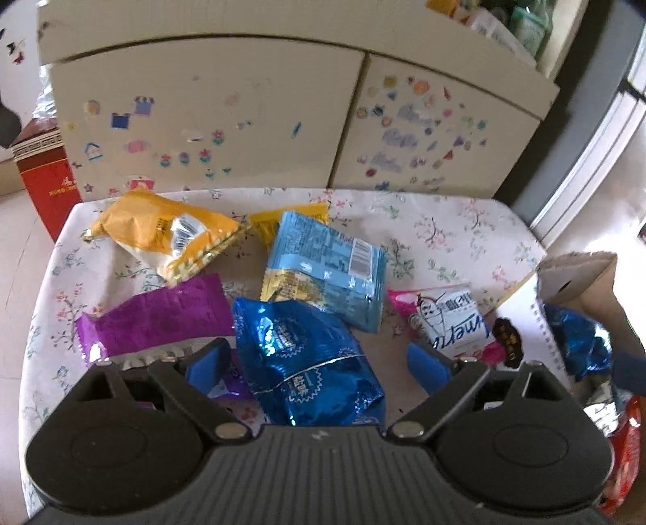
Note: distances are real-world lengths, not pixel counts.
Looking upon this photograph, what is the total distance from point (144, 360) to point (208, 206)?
0.550ft

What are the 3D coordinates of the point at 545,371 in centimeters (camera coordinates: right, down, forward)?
(7.5, 3.3, 7.4)

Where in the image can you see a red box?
(49, 181)

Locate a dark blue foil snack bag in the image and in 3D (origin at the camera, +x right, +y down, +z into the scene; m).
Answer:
(307, 355), at (-0.005, 0.035, 0.121)

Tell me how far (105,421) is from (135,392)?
0.091ft

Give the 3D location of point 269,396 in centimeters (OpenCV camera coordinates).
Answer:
(-2.1, 5.2, 11.6)

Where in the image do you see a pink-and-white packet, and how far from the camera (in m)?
(448, 319), 0.187 m

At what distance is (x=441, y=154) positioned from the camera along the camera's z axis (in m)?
0.30

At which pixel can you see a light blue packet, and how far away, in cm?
(327,266), 20.5 cm

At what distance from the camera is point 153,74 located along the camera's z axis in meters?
0.17

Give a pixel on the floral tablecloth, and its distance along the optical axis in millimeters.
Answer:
[464,225], 320 millimeters

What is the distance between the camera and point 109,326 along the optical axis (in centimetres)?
13.5

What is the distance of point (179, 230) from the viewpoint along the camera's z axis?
177mm

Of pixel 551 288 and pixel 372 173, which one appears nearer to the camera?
pixel 551 288

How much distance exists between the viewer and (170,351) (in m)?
0.14

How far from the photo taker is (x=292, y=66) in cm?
19.5

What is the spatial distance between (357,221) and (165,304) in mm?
189

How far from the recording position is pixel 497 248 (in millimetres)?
307

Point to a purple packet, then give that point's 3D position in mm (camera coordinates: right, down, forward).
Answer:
(158, 319), at (-91, 27, 151)

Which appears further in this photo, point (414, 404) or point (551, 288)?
point (551, 288)

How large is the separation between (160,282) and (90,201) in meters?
0.14

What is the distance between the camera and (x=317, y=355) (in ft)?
0.40

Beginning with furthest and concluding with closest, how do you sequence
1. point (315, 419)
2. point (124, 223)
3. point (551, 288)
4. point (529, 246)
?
point (529, 246) → point (551, 288) → point (124, 223) → point (315, 419)
